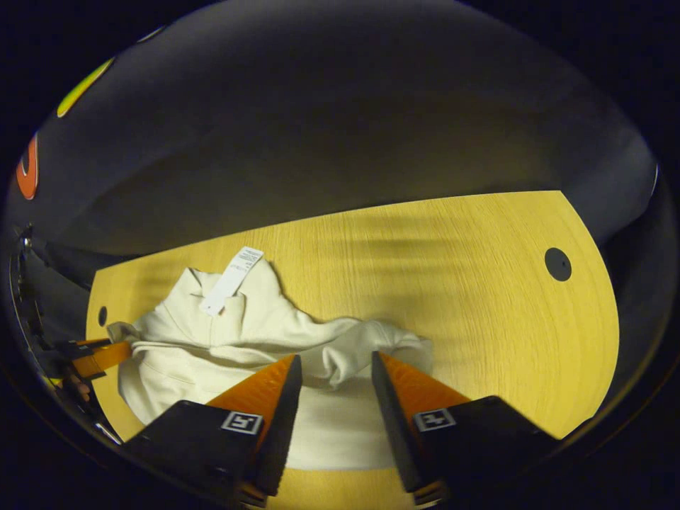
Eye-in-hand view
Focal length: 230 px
What is the distance between the camera and the spot at (222, 209) in inches?
=> approximately 11.6 in
Assess if the spot at (391, 108) is at a larger distance from the camera than the spot at (350, 213). (Y/N)
=> N
Distance, the spot at (350, 213) to the spot at (375, 231) in inches?
=> approximately 2.0 in
Which one is more in the foreground, the spot at (184, 314) or the spot at (511, 188)?
=> the spot at (184, 314)
How far is it from the spot at (352, 207) over to the spot at (184, 314) in inches?
=> approximately 12.1 in
What depth does the camera see the spot at (352, 207) at in inches?
=> approximately 13.1 in
distance camera the spot at (375, 231)
Use inches.
=> approximately 11.8 in
Can you estimate how far the spot at (391, 108) is from the spot at (222, 209) in inches?
=> approximately 10.5 in
